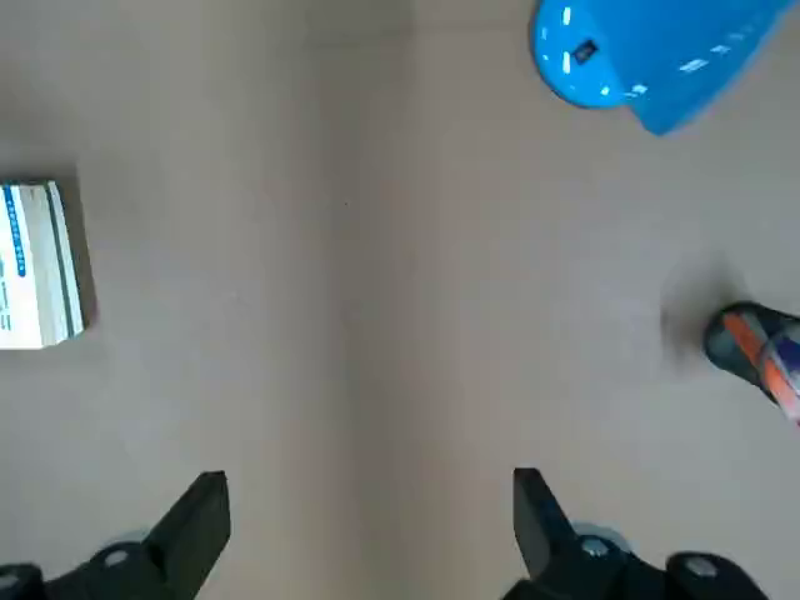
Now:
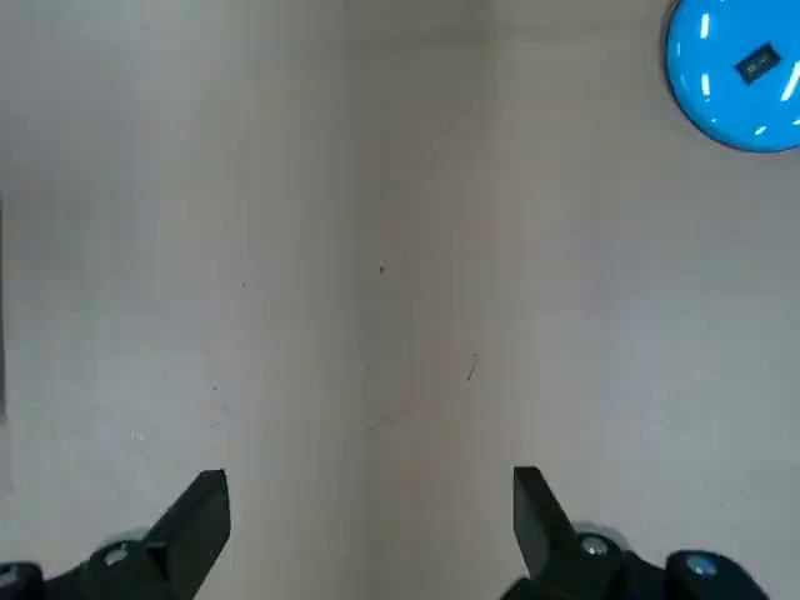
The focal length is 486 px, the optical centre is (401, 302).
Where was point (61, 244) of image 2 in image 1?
[123, 196]
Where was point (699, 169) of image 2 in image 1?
[558, 121]
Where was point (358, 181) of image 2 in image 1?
[325, 141]
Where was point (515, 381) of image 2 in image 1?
[440, 273]
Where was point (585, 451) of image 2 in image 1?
[488, 317]
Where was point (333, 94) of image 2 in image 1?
[303, 79]
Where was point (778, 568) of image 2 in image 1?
[612, 383]
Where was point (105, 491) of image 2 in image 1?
[173, 363]
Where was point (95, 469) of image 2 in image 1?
[165, 348]
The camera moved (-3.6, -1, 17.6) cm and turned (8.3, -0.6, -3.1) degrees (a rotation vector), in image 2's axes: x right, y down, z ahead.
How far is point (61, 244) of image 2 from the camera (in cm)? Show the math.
Same point in image 1: (123, 196)
Lens distortion: small
Without the rotation = (123, 196) rotated by (-8.3, 0.6, 3.1) degrees = (140, 254)
Shift in x = 140 - 61 = 79 px
Pixels from centre = 140 - 401 = -261 px
Depth = (focal length * move right - pixels from centre * move ahead) / shift = (486 * (-3.6) - (-261) * 17.6) / 79 = (-1749.6 - (-4593.6)) / 79 = 2844 / 79 = 36.0 cm
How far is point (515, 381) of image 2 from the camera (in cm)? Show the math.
Same point in image 1: (440, 273)
Lens distortion: small
Without the rotation = (440, 273) rotated by (-8.3, 0.6, 3.1) degrees = (445, 346)
Shift in x = 445 - 515 = -70 px
Pixels from centre = 445 - 401 = 44 px
Depth = (focal length * move right - pixels from centre * move ahead) / shift = (486 * (-3.6) - 44 * 17.6) / (-70) = (-1749.6 - 774.4) / (-70) = -2524 / (-70) = 36.1 cm
